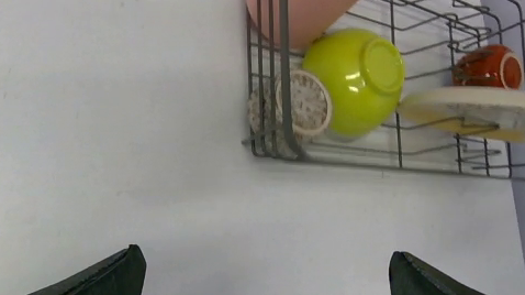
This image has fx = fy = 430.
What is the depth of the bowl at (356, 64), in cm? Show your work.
Real size ≈ 9.7 cm
Opposite edges: (339, 32), (378, 125)
Size in pixels = √((378 − 339)² + (125 − 32)²) = 101 px
Distance from the camera = focal length × real size / size in pixels = 430 × 9.7 / 101 = 41.3 cm
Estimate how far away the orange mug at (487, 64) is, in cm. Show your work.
Real size ≈ 7.6 cm
Opposite edges: (457, 63), (522, 67)
Size in pixels = √((522 − 457)² + (67 − 63)²) = 65 px
Distance from the camera = focal length × real size / size in pixels = 430 × 7.6 / 65 = 50.3 cm
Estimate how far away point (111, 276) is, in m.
0.121
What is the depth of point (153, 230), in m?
0.363
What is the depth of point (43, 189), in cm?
32.2
